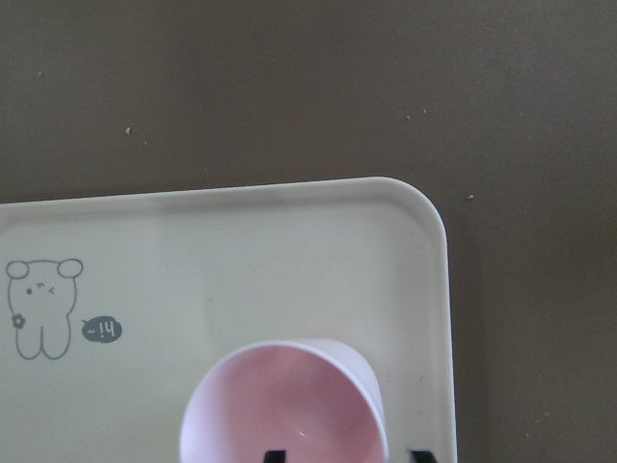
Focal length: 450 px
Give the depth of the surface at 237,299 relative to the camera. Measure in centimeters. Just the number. 25.4
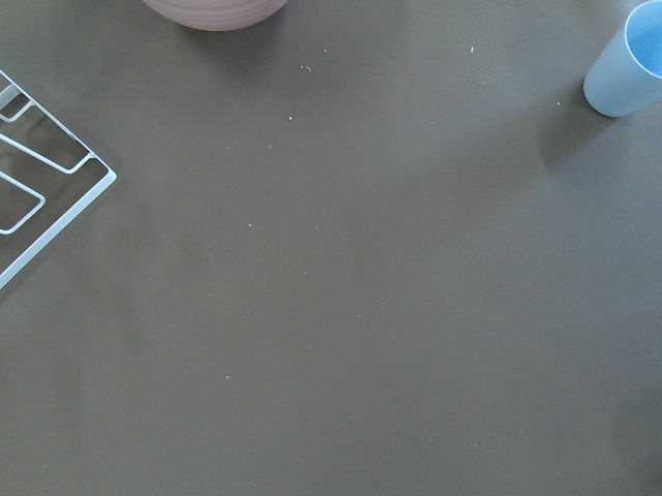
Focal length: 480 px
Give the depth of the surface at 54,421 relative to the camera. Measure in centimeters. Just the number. 39.1
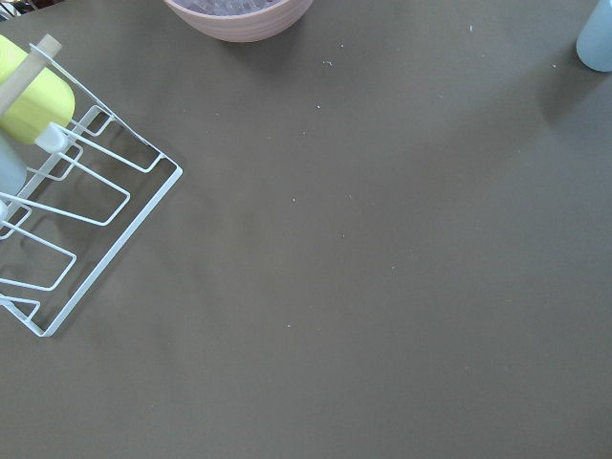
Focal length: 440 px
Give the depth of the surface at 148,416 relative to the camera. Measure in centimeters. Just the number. 44.1
